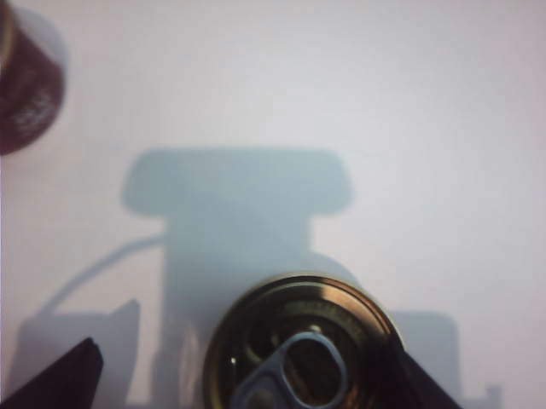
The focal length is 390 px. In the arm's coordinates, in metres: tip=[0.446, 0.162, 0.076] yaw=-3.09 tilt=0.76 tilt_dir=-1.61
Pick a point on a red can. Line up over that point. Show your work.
Red can: at (31, 76)
Where the gripper would land: (243, 333)
Error right in the image ≈ -0.069 m
Error up in the image ≈ 0.079 m
Image right, in the arm's axes = (cos(yaw), sin(yaw)) = (cos(-3.09), sin(-3.09)) = (-0.999, -0.052)
Image up, in the arm's axes = (-sin(yaw), cos(yaw)) = (0.052, -0.999)
Move = error right × image right + error up × image up = -0.069 × (-0.999, -0.052) + 0.079 × (0.052, -0.999) = (0.073, -0.075) m
Goal = tip + move = (0.446, 0.162) + (0.073, -0.075) = (0.519, 0.087) m
Distance to move = √(0.073² + (-0.075)²) = 0.105 m
Already lined up (within 0.02 m)? 0.105 ≥ 0.02, so no
